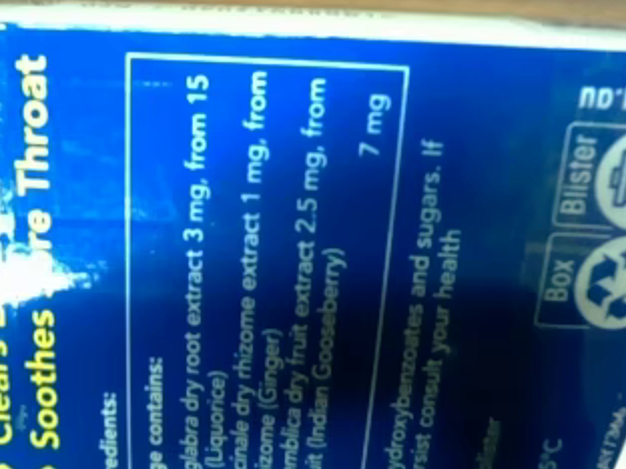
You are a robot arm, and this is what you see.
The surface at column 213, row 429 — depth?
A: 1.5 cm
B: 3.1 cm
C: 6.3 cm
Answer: C
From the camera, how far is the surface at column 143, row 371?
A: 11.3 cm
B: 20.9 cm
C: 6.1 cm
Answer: C
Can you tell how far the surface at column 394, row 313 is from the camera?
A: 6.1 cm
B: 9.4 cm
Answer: A
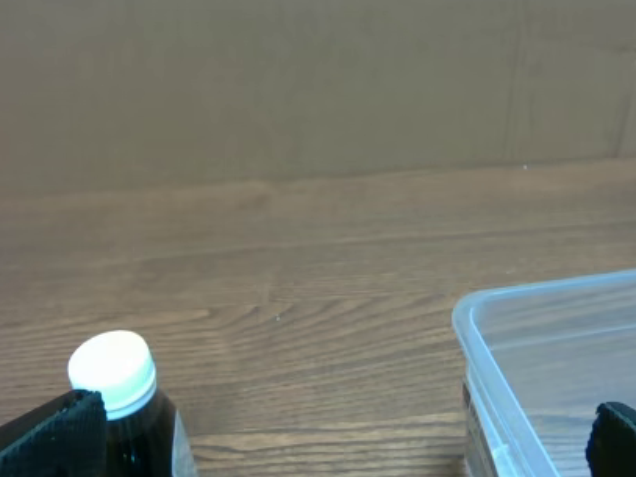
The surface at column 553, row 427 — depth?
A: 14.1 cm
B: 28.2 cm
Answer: B
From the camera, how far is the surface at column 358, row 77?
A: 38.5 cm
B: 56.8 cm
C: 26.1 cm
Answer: B
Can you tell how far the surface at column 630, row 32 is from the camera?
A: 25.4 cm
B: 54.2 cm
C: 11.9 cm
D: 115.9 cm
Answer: B
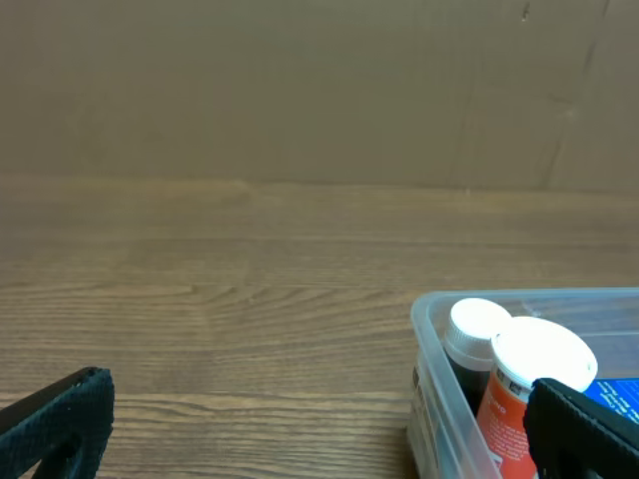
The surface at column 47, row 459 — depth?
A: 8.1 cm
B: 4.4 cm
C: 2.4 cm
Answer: A
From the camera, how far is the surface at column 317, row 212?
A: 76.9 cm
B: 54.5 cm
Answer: B
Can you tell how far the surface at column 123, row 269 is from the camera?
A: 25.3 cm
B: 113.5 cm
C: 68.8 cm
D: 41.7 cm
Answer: D
